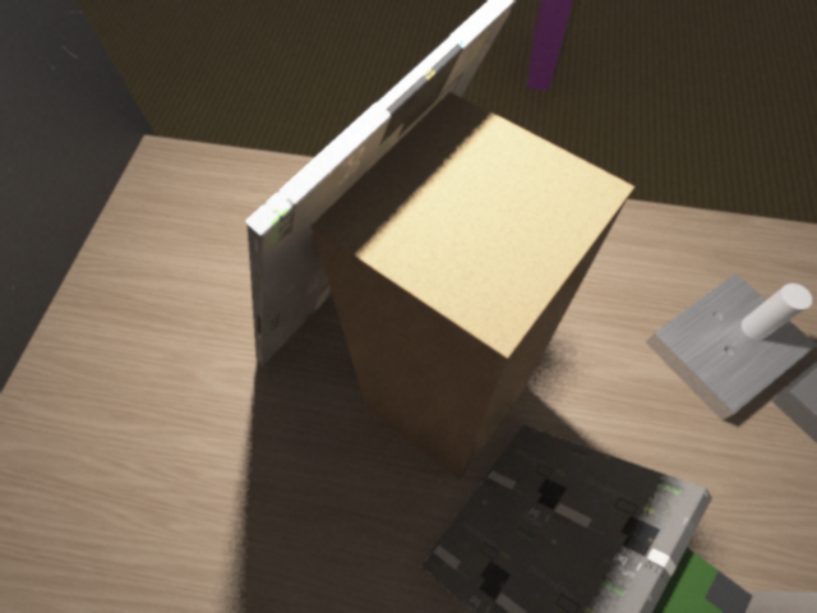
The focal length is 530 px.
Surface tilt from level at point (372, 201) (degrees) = 0
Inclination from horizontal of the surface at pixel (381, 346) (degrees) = 90
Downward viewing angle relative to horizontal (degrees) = 63
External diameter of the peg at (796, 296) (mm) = 17
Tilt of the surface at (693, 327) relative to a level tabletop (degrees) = 0
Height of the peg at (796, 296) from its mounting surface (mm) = 45
